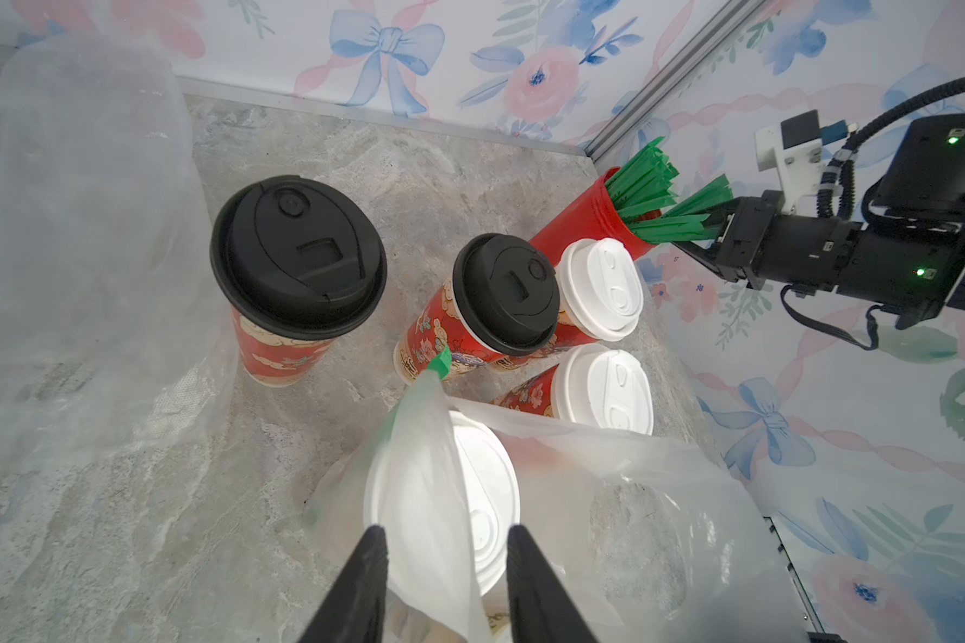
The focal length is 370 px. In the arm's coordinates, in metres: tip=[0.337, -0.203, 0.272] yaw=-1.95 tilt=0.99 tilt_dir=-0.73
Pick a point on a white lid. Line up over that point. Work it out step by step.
White lid: pixel (599, 388)
Where the gripper would land: (305, 522)
Offset right in the image ~ 0.155 m
Offset up in the image ~ 0.080 m
Image right, in the arm's axes = (cos(yaw), sin(yaw)) = (cos(-1.95), sin(-1.95)) = (-0.370, -0.929)
Image up, in the arm's axes = (-sin(yaw), cos(yaw)) = (0.929, -0.370)
Move = offset right * image right + offset up * image up = 0.155 * (-0.370, -0.929) + 0.080 * (0.929, -0.370) = (0.017, -0.174) m
Target = tip + move = (0.337, -0.203) + (0.017, -0.174) = (0.354, -0.377) m
Distance to move = sqrt(0.017**2 + (-0.174)**2) = 0.175 m
Lined up before the move (within 0.02 m)? 0.175 >= 0.02, so no
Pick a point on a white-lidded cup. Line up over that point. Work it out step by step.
White-lidded cup: pixel (491, 481)
Where the gripper would land: (305, 522)
Offset right in the image ~ 0.065 m
Offset up in the image ~ 0.021 m
Image right, in the arm's axes = (cos(yaw), sin(yaw)) = (cos(-1.95), sin(-1.95)) = (-0.370, -0.929)
Image up, in the arm's axes = (-sin(yaw), cos(yaw)) = (0.929, -0.370)
Move = offset right * image right + offset up * image up = 0.065 * (-0.370, -0.929) + 0.021 * (0.929, -0.370) = (-0.005, -0.068) m
Target = tip + move = (0.337, -0.203) + (-0.005, -0.068) = (0.332, -0.271) m
Distance to move = sqrt((-0.005)**2 + (-0.068)**2) = 0.068 m
Lined up before the move (within 0.02 m)? 0.068 >= 0.02, so no
